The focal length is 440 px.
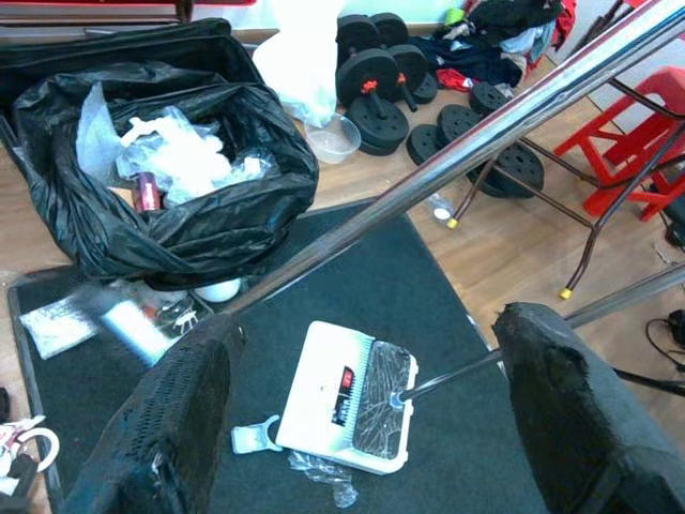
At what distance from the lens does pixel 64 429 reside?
0.72 metres

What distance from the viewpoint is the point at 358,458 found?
813 mm

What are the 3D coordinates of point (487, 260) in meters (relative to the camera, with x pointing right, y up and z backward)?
(0.428, -0.023, -1.321)

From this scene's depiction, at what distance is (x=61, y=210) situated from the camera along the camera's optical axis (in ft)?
2.19

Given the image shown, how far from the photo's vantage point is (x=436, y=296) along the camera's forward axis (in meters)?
1.17

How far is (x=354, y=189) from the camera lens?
49.95 inches

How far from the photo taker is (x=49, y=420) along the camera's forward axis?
715mm

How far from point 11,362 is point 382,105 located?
1157 mm

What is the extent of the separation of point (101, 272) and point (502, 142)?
67.0cm

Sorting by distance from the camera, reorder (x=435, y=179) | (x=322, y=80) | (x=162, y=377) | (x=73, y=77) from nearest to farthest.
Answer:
(x=162, y=377) < (x=435, y=179) < (x=73, y=77) < (x=322, y=80)

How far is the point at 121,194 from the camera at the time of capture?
80.9cm

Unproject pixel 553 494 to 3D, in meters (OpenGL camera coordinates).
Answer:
(0.036, -0.042, -0.074)

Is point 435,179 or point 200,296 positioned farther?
point 200,296

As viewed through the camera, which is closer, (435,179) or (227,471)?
(435,179)

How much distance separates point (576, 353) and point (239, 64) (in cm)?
102.8

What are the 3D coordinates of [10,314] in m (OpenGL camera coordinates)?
(-0.604, -0.110, -0.772)

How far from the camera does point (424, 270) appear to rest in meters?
1.20

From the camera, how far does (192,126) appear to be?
859 mm

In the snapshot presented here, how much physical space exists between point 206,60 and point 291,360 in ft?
2.23

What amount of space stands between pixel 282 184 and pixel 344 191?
0.38 meters

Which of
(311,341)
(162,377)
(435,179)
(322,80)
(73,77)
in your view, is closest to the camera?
(162,377)

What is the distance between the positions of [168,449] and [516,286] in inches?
53.66

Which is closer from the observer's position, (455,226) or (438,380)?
(438,380)
